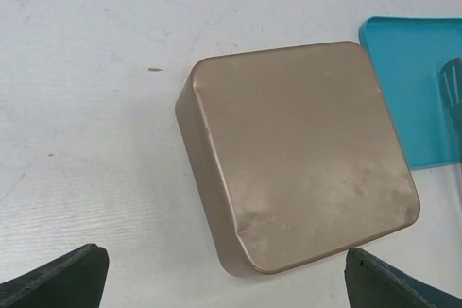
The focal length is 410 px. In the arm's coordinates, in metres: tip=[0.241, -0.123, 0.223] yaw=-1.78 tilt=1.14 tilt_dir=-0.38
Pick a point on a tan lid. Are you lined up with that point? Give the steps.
Tan lid: at (308, 192)
Going straight down, the gripper lands at: (145, 280)
Offset right in the image ≈ 0.119 m
Offset up in the image ≈ 0.071 m
Image right, in the arm's axes = (cos(yaw), sin(yaw)) = (cos(-1.78), sin(-1.78)) = (-0.208, -0.978)
Image up, in the arm's axes = (-sin(yaw), cos(yaw)) = (0.978, -0.208)
Move = offset right × image right + offset up × image up = 0.119 × (-0.208, -0.978) + 0.071 × (0.978, -0.208) = (0.045, -0.131) m
New position = tip + move = (0.241, -0.123) + (0.045, -0.131) = (0.286, -0.254) m
Distance to move = √(0.045² + (-0.131)²) = 0.139 m
Lined up (within 0.02 m)? 0.139 ≥ 0.02, so no
